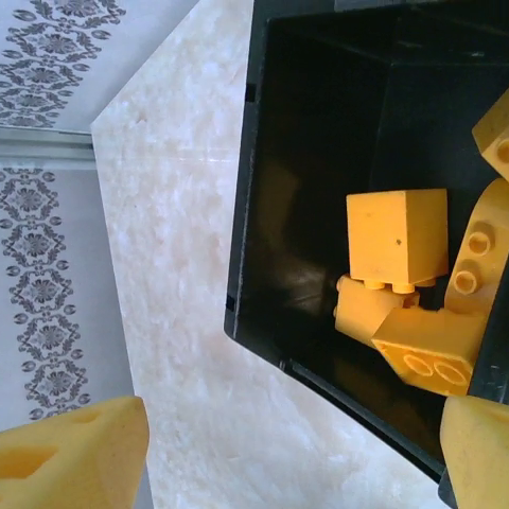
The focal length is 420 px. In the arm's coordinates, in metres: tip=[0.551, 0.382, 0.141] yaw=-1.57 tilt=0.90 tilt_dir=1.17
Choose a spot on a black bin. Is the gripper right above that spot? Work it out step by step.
Black bin: pixel (302, 159)
Spot straight below the gripper: (462, 339)
Error right in the picture ≈ -0.069 m
Error up in the picture ≈ 0.065 m
Picture right, in the arm's axes = (cos(yaw), sin(yaw)) = (cos(-1.57), sin(-1.57)) = (0.001, -1.000)
Picture up, in the arm's axes = (-sin(yaw), cos(yaw)) = (1.000, 0.001)
Move = error right * picture right + error up * picture up = -0.069 * (0.001, -1.000) + 0.065 * (1.000, 0.001) = (0.065, 0.069) m
Target = tip + move = (0.551, 0.382) + (0.065, 0.069) = (0.616, 0.451) m
Length of the move = sqrt(0.065^2 + 0.069^2) = 0.095 m
Lined up (within 0.02 m)? 0.095 >= 0.02, so no
